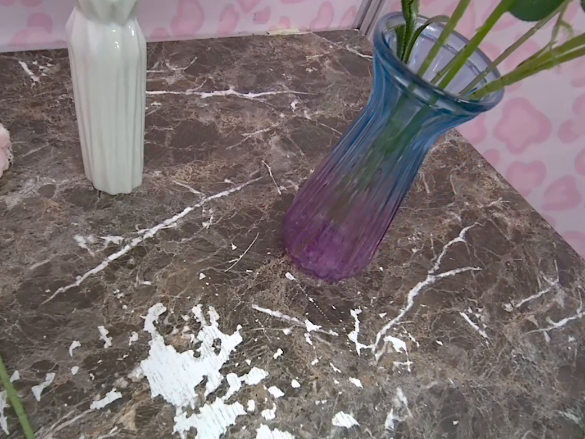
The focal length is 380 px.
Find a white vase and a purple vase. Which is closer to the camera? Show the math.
White vase: pixel (106, 43), depth: about 28.1 cm
Purple vase: pixel (346, 202), depth: about 33.8 cm
Comparison: 28.1 < 33.8
Answer: white vase
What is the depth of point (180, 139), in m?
0.473
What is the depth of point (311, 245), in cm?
38.4
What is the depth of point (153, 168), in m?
0.436
